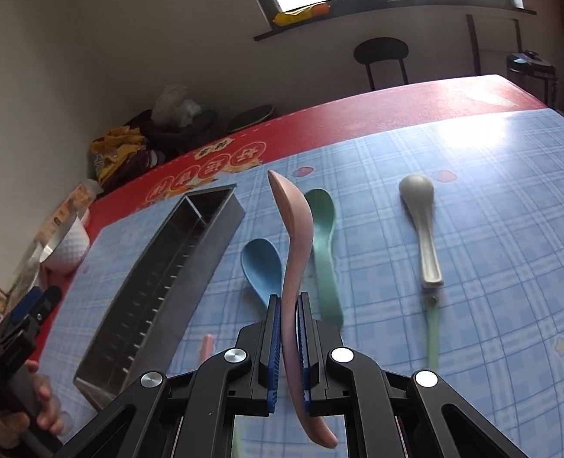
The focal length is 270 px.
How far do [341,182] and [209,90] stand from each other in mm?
1140

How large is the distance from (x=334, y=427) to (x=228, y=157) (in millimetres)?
472

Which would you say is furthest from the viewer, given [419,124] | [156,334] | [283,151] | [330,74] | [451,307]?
[330,74]

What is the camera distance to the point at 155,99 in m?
1.182

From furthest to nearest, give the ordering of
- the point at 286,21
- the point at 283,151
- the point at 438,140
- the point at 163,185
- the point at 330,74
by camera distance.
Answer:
the point at 330,74 → the point at 286,21 → the point at 163,185 → the point at 283,151 → the point at 438,140

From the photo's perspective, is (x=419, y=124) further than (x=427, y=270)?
Yes

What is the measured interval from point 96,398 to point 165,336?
0.101m

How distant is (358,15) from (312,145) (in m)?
0.984

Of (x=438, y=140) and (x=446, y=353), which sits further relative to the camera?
(x=438, y=140)

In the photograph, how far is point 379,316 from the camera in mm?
178

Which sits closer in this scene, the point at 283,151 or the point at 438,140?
the point at 438,140

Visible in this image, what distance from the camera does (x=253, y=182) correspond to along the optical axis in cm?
38.5

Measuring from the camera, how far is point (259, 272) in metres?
0.238

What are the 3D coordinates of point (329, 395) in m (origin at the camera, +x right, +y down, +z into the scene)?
(0.013, 0.045, 0.062)

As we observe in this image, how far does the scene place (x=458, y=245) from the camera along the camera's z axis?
0.189 meters

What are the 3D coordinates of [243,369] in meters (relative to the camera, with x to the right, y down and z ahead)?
(-0.012, 0.042, 0.072)

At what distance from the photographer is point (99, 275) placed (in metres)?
0.389

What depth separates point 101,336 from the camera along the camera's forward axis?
0.224 m

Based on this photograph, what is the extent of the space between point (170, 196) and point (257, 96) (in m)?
0.912

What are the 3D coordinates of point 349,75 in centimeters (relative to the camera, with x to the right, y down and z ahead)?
(31.0, -71.6, 107.3)

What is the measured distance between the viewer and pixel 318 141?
40.6cm

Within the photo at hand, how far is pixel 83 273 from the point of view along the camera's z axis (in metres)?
0.427

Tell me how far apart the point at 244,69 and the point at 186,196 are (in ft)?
3.344
